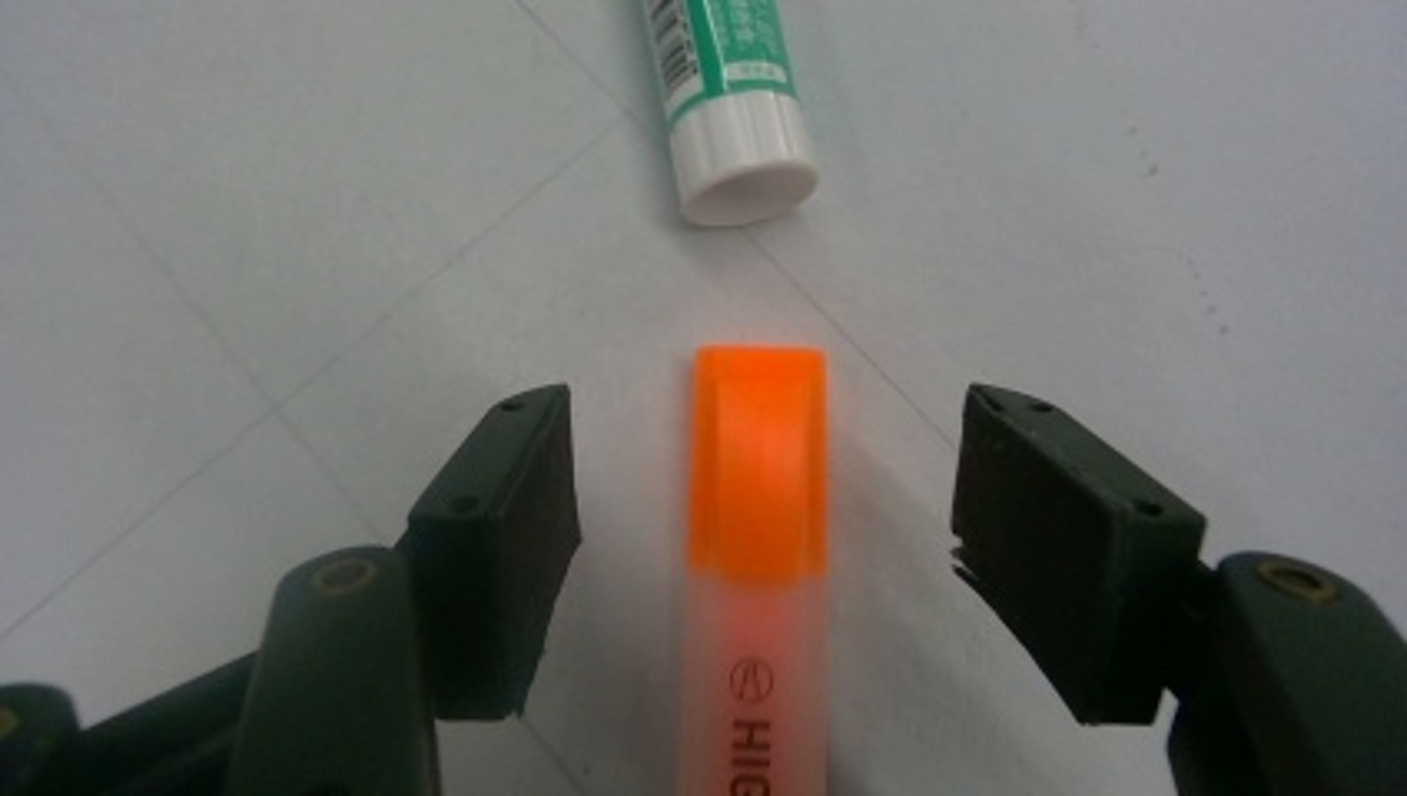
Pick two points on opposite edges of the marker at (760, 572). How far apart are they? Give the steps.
True span: about 2.3 cm
Opposite edges: (688, 572), (824, 572)
Apparent span = 824 - 688 = 136 px
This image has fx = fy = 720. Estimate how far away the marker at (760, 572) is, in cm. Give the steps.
Depth = focal length * true span / apparent span = 720 * 2.3 / 136 = 12.2 cm
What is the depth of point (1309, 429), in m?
0.14
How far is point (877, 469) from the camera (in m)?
0.14
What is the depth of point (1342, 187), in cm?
14.7
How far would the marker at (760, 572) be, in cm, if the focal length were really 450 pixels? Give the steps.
Depth = focal length * true span / apparent span = 450 * 2.3 / 136 = 7.6 cm
